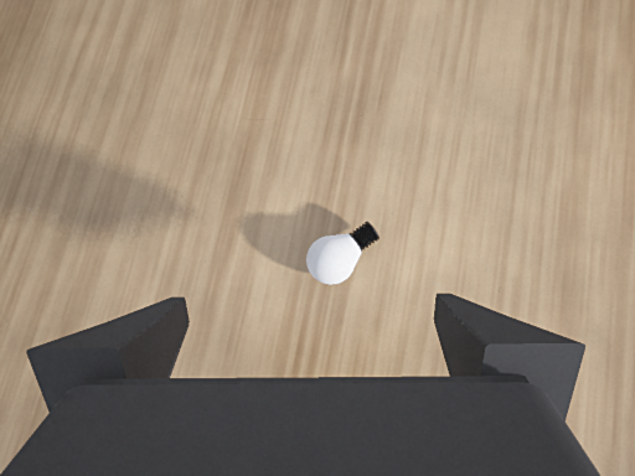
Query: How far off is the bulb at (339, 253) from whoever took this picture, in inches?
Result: around 9.1 in
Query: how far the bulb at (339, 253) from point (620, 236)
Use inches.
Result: around 6.7 in
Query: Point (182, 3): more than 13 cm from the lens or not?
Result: yes
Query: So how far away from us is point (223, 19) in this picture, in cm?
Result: around 30.4 cm
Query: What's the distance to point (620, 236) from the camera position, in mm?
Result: around 246 mm
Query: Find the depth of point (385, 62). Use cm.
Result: around 28.4 cm
